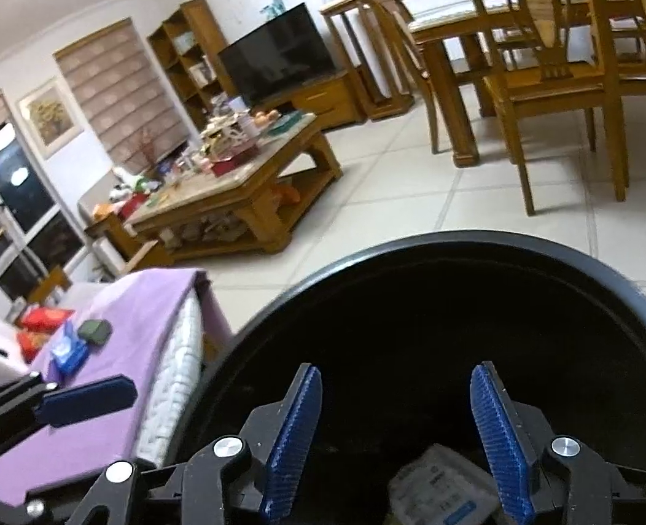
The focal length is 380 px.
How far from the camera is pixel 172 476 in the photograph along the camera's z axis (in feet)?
0.25

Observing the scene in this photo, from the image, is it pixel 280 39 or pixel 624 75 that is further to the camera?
pixel 280 39

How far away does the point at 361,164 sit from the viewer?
237.0 cm

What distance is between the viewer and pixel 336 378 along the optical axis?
278 millimetres

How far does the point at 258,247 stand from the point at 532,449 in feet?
6.35

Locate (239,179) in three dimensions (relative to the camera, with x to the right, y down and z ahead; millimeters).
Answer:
(-395, -385, 1723)

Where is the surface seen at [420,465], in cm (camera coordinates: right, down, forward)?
(9.1, 20.2, 33.0)

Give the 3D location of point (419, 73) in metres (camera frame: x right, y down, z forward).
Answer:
(0.458, -0.990, 1.756)

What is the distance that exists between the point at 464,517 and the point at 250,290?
62.72 inches

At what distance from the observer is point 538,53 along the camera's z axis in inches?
37.12

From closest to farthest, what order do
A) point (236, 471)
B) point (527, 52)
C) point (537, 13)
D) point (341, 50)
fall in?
point (236, 471) < point (537, 13) < point (527, 52) < point (341, 50)

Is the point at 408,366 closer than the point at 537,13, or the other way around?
the point at 408,366

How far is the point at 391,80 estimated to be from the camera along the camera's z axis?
2862 millimetres

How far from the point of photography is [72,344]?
15.98 inches

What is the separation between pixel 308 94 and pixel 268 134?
1.34 m

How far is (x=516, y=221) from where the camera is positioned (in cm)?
129.9

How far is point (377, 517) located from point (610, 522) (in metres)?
0.35

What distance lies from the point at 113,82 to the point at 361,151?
296.2 cm

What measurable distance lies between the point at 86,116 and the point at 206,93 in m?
1.38

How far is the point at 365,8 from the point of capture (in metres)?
2.50

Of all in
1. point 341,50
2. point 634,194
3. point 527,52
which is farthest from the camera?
point 341,50

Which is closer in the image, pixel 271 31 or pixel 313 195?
pixel 313 195

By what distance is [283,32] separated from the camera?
296.6 cm
